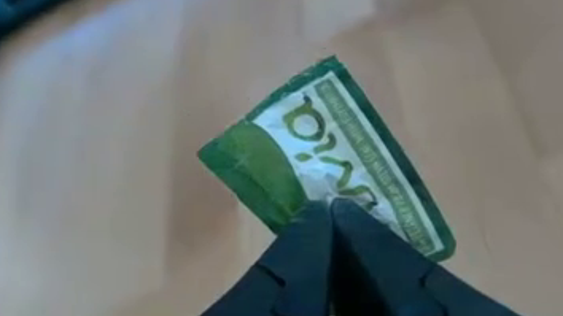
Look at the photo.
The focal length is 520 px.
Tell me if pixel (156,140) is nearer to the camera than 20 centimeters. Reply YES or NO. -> NO
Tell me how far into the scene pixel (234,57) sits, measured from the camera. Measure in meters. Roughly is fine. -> 0.33 meters from the camera.
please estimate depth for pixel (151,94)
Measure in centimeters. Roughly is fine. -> Pixel (151,94) sits about 35 centimeters away.
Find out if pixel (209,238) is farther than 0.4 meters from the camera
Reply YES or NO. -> NO
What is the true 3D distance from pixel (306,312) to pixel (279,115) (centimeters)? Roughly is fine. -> Looks like 6 centimeters.
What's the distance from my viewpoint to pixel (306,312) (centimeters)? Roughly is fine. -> It's about 6 centimeters away.
